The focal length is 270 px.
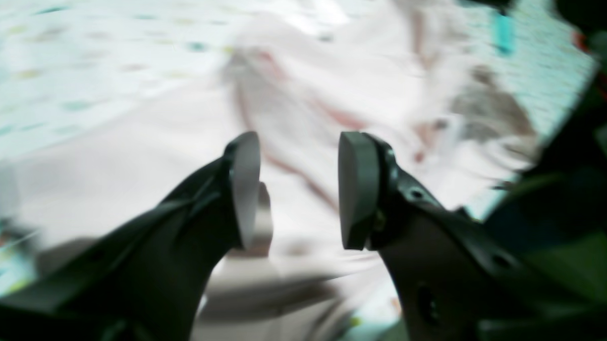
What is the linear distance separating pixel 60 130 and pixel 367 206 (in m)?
0.208

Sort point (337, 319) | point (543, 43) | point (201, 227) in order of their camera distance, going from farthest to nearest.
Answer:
point (543, 43), point (337, 319), point (201, 227)

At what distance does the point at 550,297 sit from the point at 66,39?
0.300 meters

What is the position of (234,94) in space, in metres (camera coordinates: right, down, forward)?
(-0.057, -0.063, 0.230)

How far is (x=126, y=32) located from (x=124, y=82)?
0.169 feet

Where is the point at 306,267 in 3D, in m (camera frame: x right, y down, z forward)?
(0.002, 0.066, 0.185)

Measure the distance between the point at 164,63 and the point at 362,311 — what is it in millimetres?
246

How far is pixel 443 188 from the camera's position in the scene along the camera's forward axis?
252mm

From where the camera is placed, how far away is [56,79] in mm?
193

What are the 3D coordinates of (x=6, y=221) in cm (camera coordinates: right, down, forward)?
(-17.0, 2.9, 15.5)

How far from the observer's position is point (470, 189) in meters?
0.261

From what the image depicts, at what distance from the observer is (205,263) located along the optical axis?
83mm

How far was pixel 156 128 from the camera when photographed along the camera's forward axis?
198 mm

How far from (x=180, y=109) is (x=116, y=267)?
0.590 ft

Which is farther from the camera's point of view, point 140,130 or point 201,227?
point 140,130

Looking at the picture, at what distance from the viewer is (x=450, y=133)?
274 mm

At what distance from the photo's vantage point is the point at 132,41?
223 millimetres

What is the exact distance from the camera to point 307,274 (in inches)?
7.27

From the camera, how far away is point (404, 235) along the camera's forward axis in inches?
3.15

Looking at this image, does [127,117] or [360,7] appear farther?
[360,7]

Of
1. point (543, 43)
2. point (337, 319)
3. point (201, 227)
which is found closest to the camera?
point (201, 227)

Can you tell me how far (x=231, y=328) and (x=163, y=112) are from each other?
157 mm

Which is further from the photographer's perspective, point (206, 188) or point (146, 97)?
point (146, 97)
